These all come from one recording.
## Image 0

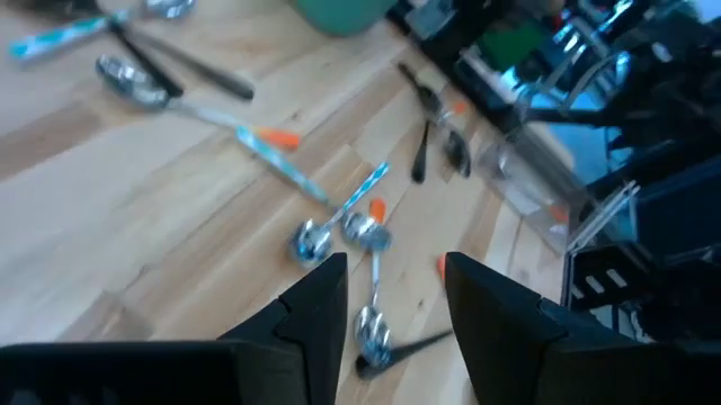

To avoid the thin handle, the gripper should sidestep right.
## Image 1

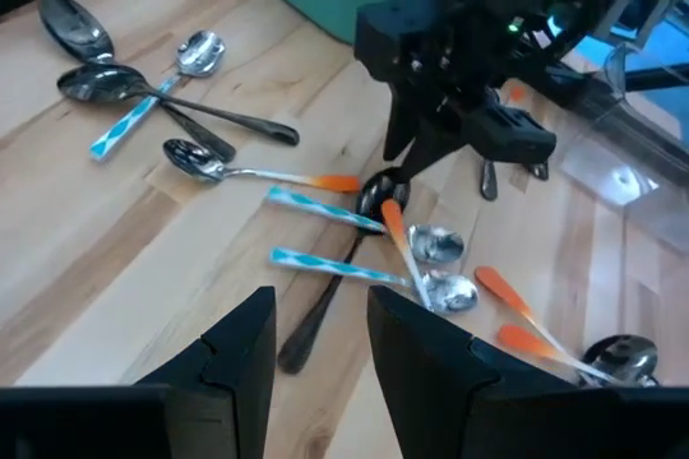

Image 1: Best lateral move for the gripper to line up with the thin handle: left.
